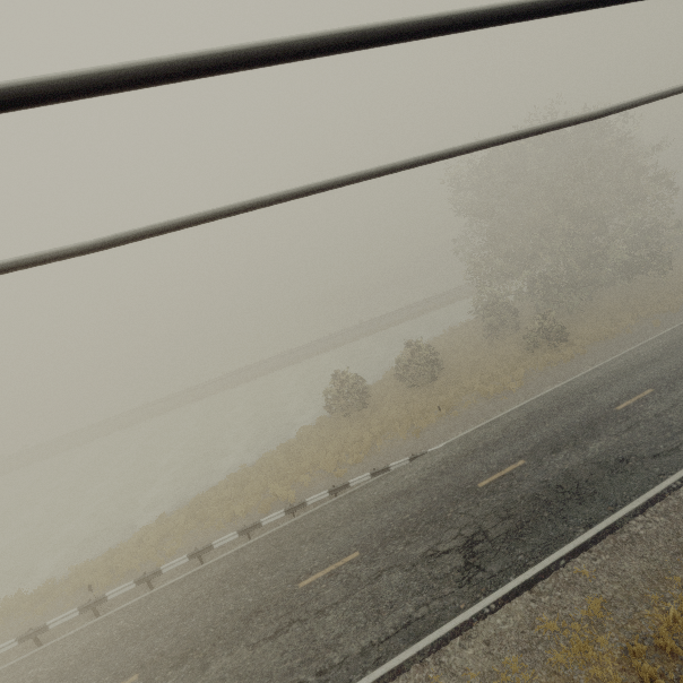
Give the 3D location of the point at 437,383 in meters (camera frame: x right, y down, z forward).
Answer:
(6.37, 2.82, 23.97)

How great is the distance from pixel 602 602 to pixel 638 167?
3199 cm

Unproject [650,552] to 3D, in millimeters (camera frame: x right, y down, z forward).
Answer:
(8511, 5797, 9896)

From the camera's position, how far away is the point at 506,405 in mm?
19363

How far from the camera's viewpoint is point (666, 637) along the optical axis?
791 cm

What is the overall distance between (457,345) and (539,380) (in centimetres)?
1061

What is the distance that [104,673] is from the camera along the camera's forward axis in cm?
1159

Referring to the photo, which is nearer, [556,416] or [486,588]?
[486,588]

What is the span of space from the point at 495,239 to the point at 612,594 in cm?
2553

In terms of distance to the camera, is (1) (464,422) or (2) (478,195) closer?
(1) (464,422)

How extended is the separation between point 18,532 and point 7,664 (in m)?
15.6

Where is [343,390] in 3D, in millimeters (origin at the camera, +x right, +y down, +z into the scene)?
(139, 3230, 23820)

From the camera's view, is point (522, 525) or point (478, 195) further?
point (478, 195)

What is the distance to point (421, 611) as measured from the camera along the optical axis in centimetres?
1024

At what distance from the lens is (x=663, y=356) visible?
18.4 metres

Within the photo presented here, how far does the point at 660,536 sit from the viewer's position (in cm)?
1020

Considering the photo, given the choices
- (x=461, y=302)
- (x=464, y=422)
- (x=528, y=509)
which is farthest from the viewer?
(x=461, y=302)

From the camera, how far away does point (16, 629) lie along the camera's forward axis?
15232 mm

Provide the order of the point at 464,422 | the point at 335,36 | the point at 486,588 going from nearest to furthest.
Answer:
the point at 335,36, the point at 486,588, the point at 464,422
